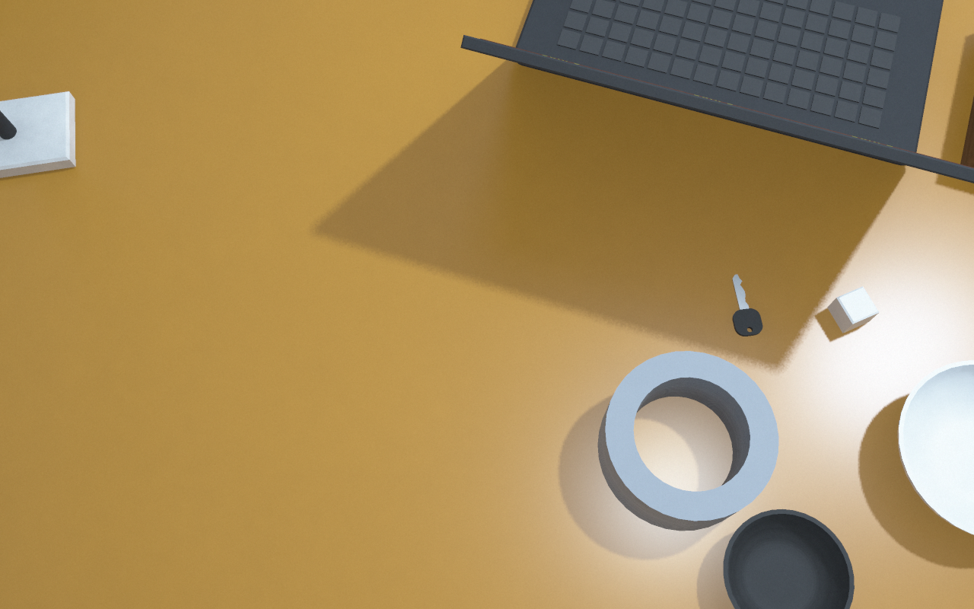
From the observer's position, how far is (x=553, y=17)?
77.1 cm

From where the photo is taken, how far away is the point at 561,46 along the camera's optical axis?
0.76 metres

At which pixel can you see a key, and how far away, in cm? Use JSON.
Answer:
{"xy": [745, 313], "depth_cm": 68.6}

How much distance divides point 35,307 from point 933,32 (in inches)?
29.23

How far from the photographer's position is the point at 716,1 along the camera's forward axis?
2.541 feet

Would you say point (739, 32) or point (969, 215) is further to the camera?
point (739, 32)

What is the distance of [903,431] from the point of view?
0.63 meters

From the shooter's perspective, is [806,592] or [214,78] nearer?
[806,592]

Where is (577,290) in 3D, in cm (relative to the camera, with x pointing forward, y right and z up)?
(69.6, 6.8, 1.1)

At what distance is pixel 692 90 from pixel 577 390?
0.868 feet

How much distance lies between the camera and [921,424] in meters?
0.65

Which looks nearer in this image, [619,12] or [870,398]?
[870,398]

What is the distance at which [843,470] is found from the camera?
2.121 ft

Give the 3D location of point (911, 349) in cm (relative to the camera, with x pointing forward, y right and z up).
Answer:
(67.8, 30.9, -3.2)

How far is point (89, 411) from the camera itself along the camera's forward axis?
0.67m

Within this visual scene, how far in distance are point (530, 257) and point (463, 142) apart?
0.11 meters

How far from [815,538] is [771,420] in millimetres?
85

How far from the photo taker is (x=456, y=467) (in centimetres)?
64.9
